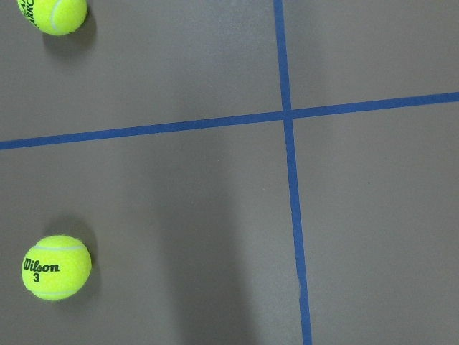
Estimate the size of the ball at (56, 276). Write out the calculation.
Real span: about 6.6 cm
Edge pixels: (56, 236), (56, 300)
Span in the image = 300 - 236 = 64 px
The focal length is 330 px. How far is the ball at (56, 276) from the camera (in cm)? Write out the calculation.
Distance = focal length * real span / span in the image = 330 * 6.6 / 64 = 34.0 cm
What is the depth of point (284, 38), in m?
0.374
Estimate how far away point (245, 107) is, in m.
0.379
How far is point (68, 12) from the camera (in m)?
0.353
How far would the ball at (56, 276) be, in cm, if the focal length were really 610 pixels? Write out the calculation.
Distance = focal length * real span / span in the image = 610 * 6.6 / 64 = 62.9 cm
